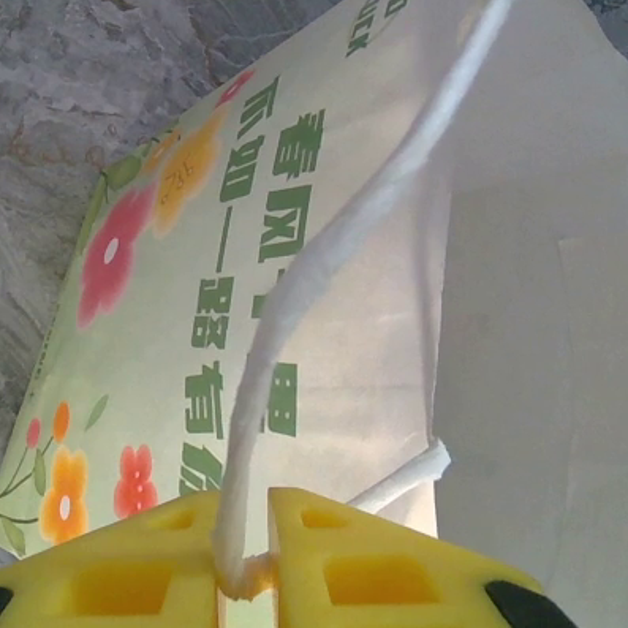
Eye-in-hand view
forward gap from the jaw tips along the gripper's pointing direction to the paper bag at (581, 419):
12cm
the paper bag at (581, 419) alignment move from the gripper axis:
Right by 13cm and down by 8cm
